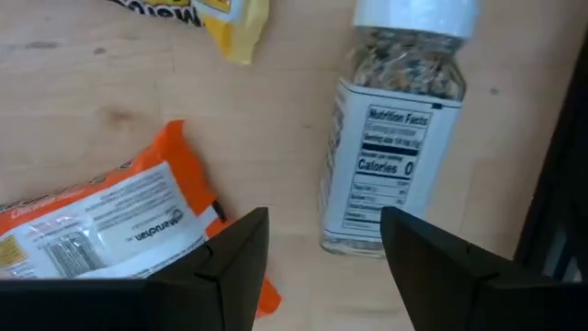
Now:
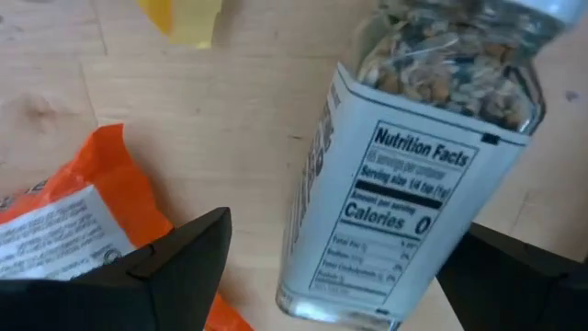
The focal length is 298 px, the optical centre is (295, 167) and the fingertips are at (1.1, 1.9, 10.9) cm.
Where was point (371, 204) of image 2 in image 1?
[374, 158]
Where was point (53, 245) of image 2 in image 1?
[140, 203]
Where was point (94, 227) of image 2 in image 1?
[166, 191]
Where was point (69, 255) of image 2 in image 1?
[150, 210]
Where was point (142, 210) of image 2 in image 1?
[196, 183]
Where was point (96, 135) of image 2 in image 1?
[167, 127]
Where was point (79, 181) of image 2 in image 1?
[158, 158]
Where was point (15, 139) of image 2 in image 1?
[102, 135]
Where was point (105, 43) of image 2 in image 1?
[174, 65]
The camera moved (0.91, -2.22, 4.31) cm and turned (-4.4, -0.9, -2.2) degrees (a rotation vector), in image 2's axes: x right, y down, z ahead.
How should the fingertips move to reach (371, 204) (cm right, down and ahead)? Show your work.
Same point in image 1: (374, 158)
Lens distortion: small
Corrected for the turn = (374, 158) rotated by (4.4, 0.9, 2.2) degrees = (380, 138)
Disparity in y = 138 − 204 = -66 px
Pixels from centre = 138 − 167 = -29 px
Depth = (focal length × move down − pixels from centre × move ahead) ÷ disparity = (298 × (-2.22) − (-29) × 4.31) ÷ (-66) = (-661.56 − (-124.99)) ÷ (-66) = -536.57 ÷ (-66) = 8.1 cm
Right of the camera = (x − centre x) × depth ÷ focal length = (371 − 295) × 8.1 ÷ 298 = 2.1 cm
Down from the camera = (y − centre y) × depth ÷ focal length = (204 − 167) × 8.1 ÷ 298 = 1.0 cm
From the fingertips = (right, down, depth) − fingertips = (2.1, 1.0, 8.1) − (1.1, 1.9, 10.9) = (1.0, -0.9, -2.8) cm
Would the fingertips close on that exact spot? maybe
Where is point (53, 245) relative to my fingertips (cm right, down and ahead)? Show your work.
Same point in image 1: (140, 203)
Lens distortion: small
Corrected for the turn = (140, 203) rotated by (4.4, 0.9, 2.2) degrees = (146, 174)
Disparity in x = 146 − 53 = 93 px
Pixels from centre = 146 − 295 = -149 px
Depth = (focal length × move right − pixels from centre × move ahead) ÷ disparity = (298 × 0.91 − (-149) × 4.31) ÷ 93 = (271.18 − (-642.19)) ÷ 93 = 913.37 ÷ 93 = 9.8 cm
Right of the camera = (x − centre x) × depth ÷ focal length = (53 − 295) × 9.8 ÷ 298 = -8.0 cm
Down from the camera = (y − centre y) × depth ÷ focal length = (245 − 167) × 9.8 ÷ 298 = 2.6 cm
From the fingertips = (right, down, depth) − fingertips = (-8.0, 2.6, 9.8) − (1.1, 1.9, 10.9) = (-9.1, 0.7, -1.1) cm
Would the fingertips close on that exact spot? no
